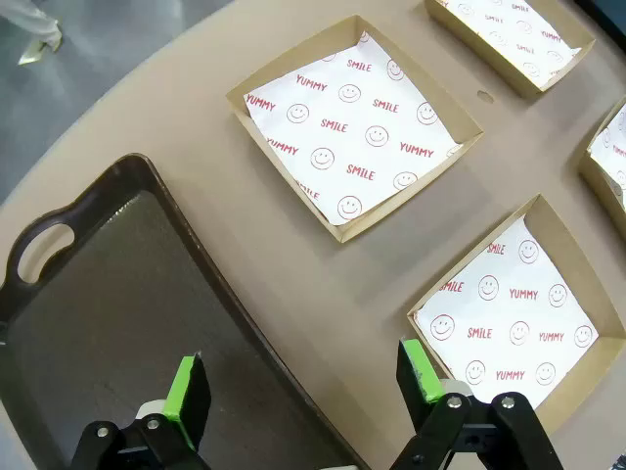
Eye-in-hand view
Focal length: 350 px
Prompt: Looking at this photo, what's the depth of the surface at 309,25, in millimetres? Answer in a sentence.
Response: The camera is 283mm from the surface at 309,25.

Prompt: Looking at this photo, what's the depth of the surface at 550,277, in millimetres? Answer in a sentence.
Response: The camera is 229mm from the surface at 550,277.

Prompt: Looking at this photo, what's the depth of the surface at 169,305, in millimetres? Answer in a sentence.
Response: The camera is 248mm from the surface at 169,305.

Prompt: Looking at this photo, what's the depth of the surface at 290,305, in millimetres? Answer in a sentence.
Response: The camera is 243mm from the surface at 290,305.

Prompt: Looking at this photo, what's the depth of the surface at 356,180, in millimetres? Answer in a sentence.
Response: The camera is 253mm from the surface at 356,180.

Prompt: Looking at this photo, what's the depth of the surface at 56,176, in millimetres? Answer in a sentence.
Response: The camera is 284mm from the surface at 56,176.

